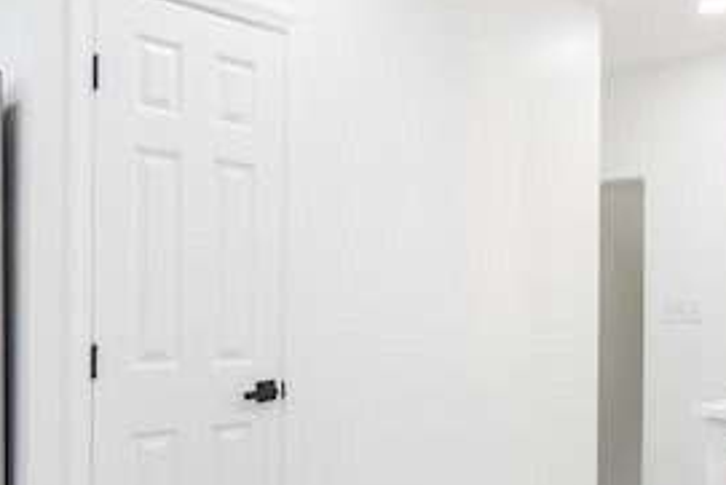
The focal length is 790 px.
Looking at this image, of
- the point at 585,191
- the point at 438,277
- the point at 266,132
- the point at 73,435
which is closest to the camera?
the point at 73,435

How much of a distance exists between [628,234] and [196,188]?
3456 millimetres

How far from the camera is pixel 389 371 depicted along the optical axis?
117 inches

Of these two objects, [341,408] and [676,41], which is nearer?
[341,408]

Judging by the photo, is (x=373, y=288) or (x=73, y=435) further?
(x=373, y=288)

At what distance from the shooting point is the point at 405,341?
9.97ft

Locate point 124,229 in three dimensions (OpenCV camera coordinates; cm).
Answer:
(-68, -3, 230)

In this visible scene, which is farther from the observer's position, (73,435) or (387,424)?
(387,424)

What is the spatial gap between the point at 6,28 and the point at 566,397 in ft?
9.10

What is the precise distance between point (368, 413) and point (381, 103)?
3.85 feet

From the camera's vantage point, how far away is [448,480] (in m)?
3.13

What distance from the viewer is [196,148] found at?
8.14ft

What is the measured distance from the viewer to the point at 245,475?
2.49 m

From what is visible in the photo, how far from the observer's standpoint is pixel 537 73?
373cm

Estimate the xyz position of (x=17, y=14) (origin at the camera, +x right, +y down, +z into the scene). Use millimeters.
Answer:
(-949, -612, 2278)

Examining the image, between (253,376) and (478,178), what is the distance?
140 cm

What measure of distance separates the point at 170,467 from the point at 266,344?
0.50 meters

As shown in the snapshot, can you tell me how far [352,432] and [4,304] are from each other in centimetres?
125

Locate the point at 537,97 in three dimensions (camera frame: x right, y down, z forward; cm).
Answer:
(81, -65, 372)

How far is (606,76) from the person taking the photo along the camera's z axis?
5.19 metres

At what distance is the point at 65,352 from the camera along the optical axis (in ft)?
7.06

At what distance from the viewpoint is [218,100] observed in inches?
101

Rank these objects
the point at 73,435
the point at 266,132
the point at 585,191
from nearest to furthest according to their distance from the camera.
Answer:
the point at 73,435 < the point at 266,132 < the point at 585,191
